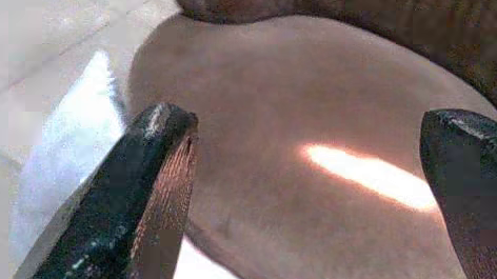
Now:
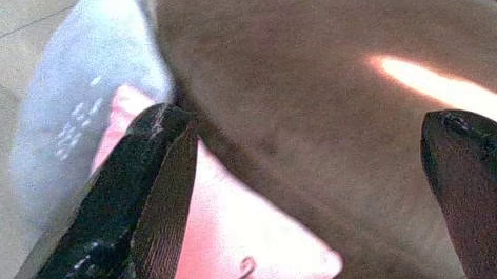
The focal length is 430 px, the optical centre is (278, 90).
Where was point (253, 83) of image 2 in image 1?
[210, 179]
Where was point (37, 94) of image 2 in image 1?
[34, 182]
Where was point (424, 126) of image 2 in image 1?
on the gripper
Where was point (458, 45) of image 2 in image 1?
[377, 122]
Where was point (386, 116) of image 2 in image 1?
[314, 201]
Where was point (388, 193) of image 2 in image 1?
[314, 265]
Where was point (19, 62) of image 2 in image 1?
[9, 123]
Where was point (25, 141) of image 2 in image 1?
[28, 220]
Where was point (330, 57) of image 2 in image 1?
[270, 151]
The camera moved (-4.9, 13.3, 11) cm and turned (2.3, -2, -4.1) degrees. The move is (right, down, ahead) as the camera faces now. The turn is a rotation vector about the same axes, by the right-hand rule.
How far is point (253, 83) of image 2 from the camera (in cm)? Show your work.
Same point in image 1: (210, 179)
Lens distortion: small
With the camera's turn undone = (210, 179) rotated by (-2.3, 2, 4.1) degrees = (218, 192)
Shift in y = 192 - 83 = 109 px
Pixels from centre = 192 - 90 = 102 px
Depth = (focal length * move down - pixels from centre * move ahead) / shift = (430 * 13.3 - 102 * 11) / 109 = (5719 - 1122) / 109 = 4597 / 109 = 42.2 cm
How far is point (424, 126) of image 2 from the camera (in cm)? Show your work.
Same point in image 1: it moves with the camera, so can't triangulate
Estimated depth ~ 10.4 cm
